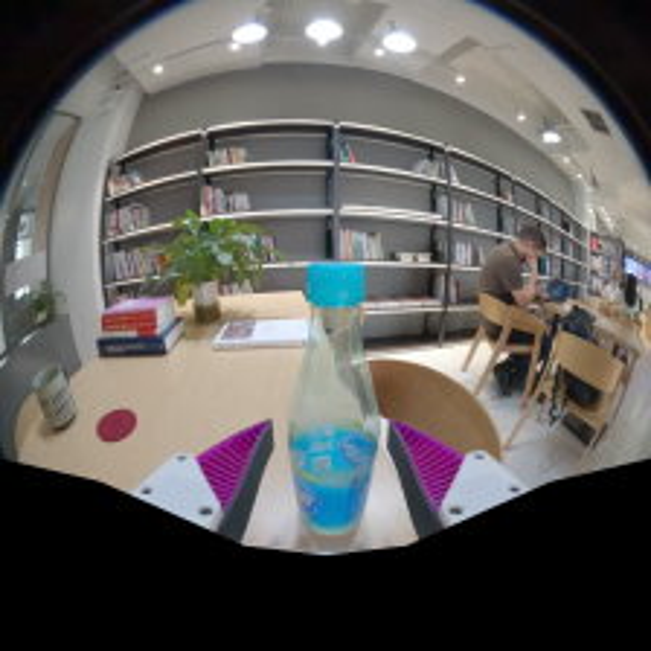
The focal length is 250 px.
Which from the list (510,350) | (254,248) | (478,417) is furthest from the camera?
(510,350)

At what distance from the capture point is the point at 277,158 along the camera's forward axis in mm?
1861

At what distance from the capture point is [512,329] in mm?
1322

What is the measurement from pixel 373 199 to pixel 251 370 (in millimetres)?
2131

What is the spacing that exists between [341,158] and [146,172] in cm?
186.5

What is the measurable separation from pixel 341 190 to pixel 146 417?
2230 millimetres

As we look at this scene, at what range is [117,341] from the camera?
49.7 cm

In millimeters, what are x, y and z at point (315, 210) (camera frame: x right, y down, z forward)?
(-84, -867, 1802)

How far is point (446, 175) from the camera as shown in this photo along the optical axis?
1.85 m

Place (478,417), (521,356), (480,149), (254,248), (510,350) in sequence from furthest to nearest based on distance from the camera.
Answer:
1. (480,149)
2. (521,356)
3. (510,350)
4. (254,248)
5. (478,417)

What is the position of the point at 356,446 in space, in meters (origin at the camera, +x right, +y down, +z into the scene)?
(0.018, 0.074, 0.143)

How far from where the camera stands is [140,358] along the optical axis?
19.91 inches

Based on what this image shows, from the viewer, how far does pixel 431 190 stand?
2160 mm

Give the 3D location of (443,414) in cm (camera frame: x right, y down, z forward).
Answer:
(23.6, 18.0, 45.2)

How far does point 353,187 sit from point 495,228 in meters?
1.84

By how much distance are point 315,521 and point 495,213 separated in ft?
11.00

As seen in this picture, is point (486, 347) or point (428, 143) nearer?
point (428, 143)

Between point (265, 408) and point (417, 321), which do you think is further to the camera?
point (417, 321)

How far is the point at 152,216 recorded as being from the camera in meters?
1.78

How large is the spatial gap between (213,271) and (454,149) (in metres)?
2.48

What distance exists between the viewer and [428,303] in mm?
2276

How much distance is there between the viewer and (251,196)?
1.93 m
